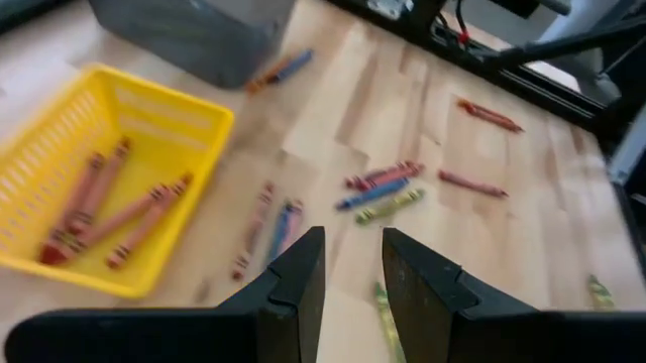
1. Looking at a see-through print of this image from behind, is the red crayon located at (263,203) to the right or left of the green crayon located at (409,197)?
A. right
B. left
A
2. Would lifting the yellow bin located at (111,106) straight up in the picture leave it on the right side of the image?
A. yes
B. no
B
3. If the image is rotated 180 degrees, which side of the red crayon located at (263,203) does the green crayon located at (409,197) end up on: right or left?
A. right
B. left
B
